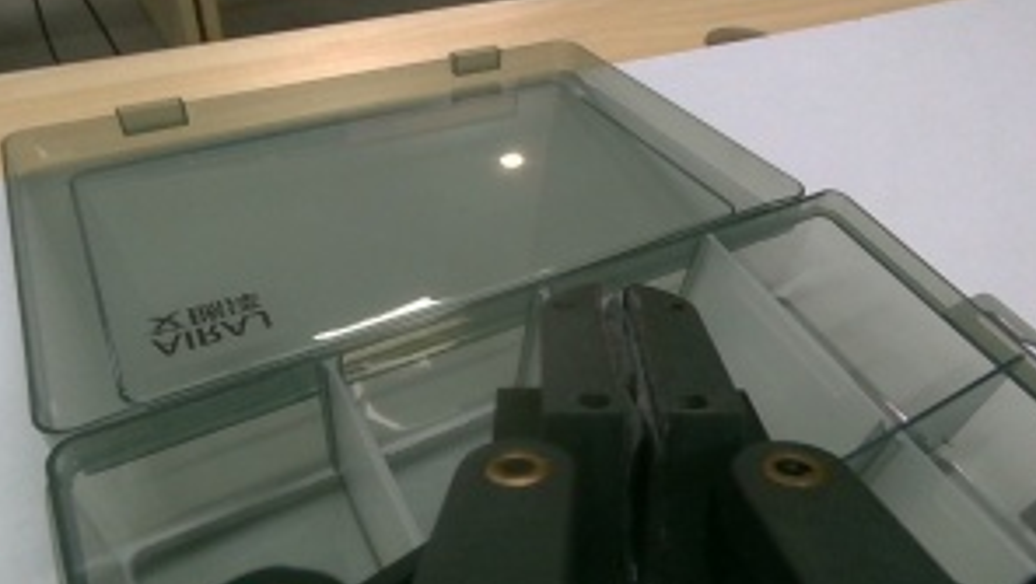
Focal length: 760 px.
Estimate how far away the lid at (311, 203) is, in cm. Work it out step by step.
Real size: about 20.5 cm
Edges: (18, 289), (663, 100)
Size in pixels = sqrt((663 - 18)^2 + (289 - 100)^2) = 672 px
Depth = focal length * real size / size in pixels = 760 * 20.5 / 672 = 23.2 cm
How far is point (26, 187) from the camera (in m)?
0.216
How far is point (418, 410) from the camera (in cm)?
18.6
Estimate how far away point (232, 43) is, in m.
0.332
